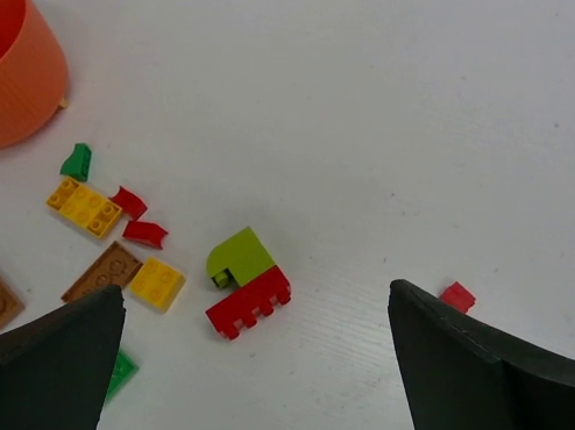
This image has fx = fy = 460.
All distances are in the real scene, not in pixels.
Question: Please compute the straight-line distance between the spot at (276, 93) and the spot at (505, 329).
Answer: Estimated: 28.4 cm.

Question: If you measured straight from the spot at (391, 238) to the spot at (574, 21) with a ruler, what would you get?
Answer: I get 30.1 cm.

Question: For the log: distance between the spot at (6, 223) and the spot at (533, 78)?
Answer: Roughly 50.2 cm.

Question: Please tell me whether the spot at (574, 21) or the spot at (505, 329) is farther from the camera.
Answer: The spot at (574, 21), by depth.

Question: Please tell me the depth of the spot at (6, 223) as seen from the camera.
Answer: The spot at (6, 223) sits about 39.8 cm away.

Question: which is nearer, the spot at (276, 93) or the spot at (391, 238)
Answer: The closer one is the spot at (391, 238).

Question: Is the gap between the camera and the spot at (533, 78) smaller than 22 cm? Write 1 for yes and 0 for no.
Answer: 0

